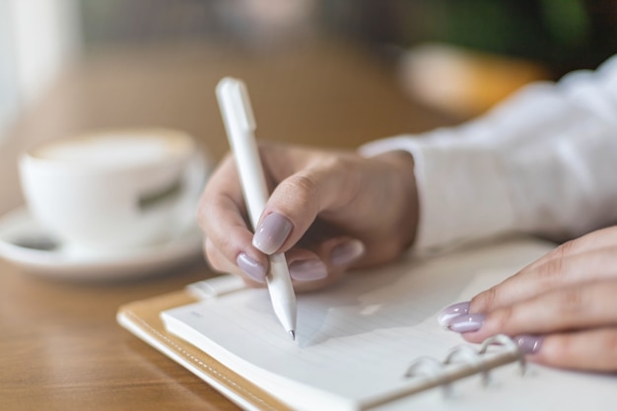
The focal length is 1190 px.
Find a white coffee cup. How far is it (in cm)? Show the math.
Location: (115, 187)
Edges: (25, 191), (204, 181)
Size in the image = √((204 − 25)² + (191 − 181)²) = 179 px
Real size ≈ 10.6 cm
Distance = focal length × real size / size in the image = 1190 × 10.6 / 179 = 70.5 cm
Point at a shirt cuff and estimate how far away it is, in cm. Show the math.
Location: (453, 188)
Edges: (404, 135), (495, 234)
Size in the image = √((495 − 404)² + (234 − 135)²) = 134 px
Real size ≈ 7.9 cm
Distance = focal length × real size / size in the image = 1190 × 7.9 / 134 = 70.2 cm
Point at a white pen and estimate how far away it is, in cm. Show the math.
Location: (254, 189)
Edges: (227, 77), (294, 339)
Size in the image = √((294 − 227)² + (339 − 77)²) = 270 px
Real size ≈ 14.1 cm
Distance = focal length × real size / size in the image = 1190 × 14.1 / 270 = 62.1 cm
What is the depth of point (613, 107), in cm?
81.6
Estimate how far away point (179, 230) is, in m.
0.742
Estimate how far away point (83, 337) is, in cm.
61.6
